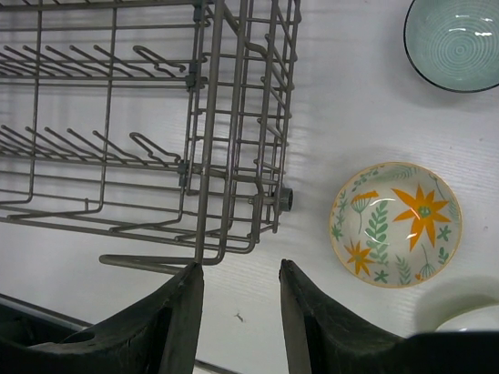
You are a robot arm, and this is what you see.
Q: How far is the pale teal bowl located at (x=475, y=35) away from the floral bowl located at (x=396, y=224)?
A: About 19.4cm
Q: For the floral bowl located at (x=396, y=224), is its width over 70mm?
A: Yes
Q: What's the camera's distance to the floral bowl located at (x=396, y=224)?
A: About 38.2cm
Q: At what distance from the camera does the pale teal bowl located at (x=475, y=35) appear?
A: About 33.9cm
